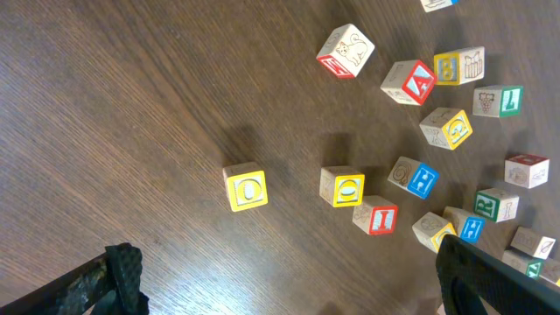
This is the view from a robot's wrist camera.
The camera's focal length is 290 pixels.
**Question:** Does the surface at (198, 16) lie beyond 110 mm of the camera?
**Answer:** yep

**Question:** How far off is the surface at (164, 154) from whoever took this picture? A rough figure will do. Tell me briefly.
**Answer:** About 234 mm from the camera.

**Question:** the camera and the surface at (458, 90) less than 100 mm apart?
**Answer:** nope

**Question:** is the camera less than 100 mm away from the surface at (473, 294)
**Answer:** yep

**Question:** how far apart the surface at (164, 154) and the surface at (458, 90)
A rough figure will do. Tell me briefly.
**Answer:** roughly 310 mm

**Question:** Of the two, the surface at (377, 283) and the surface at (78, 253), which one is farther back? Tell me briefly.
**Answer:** I think the surface at (377, 283).

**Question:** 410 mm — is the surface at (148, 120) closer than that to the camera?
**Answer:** yep

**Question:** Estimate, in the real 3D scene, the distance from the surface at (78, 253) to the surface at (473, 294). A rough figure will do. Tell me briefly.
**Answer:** Around 271 mm.

